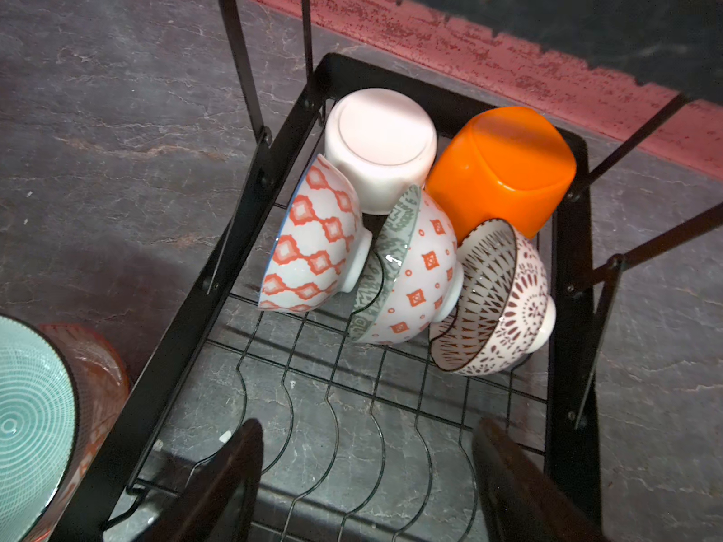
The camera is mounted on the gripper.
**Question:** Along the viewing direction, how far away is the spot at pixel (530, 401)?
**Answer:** Approx. 10.6 in

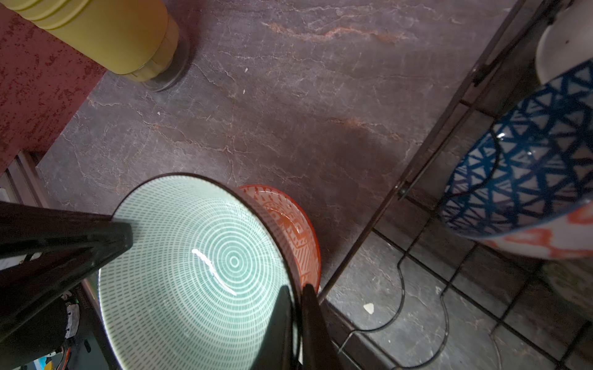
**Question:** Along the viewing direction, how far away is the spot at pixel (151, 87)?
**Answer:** Approx. 11.9 in

